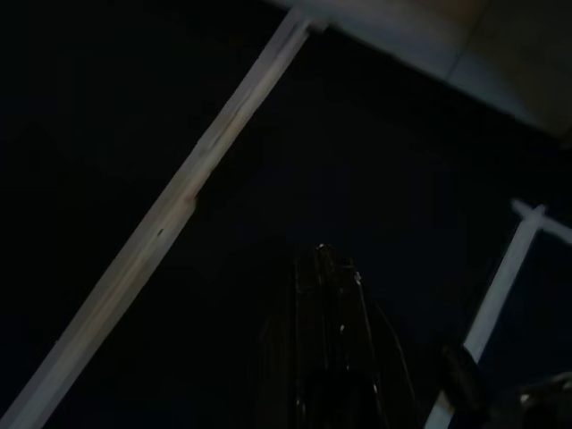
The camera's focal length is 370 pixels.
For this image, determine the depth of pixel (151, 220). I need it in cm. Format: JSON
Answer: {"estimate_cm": 68.2}
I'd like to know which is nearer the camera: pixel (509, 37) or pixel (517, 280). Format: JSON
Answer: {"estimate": "pixel (517, 280)"}
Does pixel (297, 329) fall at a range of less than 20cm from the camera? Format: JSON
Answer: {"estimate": true}
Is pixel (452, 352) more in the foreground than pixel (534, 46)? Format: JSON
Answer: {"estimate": true}
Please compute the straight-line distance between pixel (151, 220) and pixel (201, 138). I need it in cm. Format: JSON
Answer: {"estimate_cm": 18.7}
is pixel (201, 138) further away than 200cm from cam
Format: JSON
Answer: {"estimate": false}
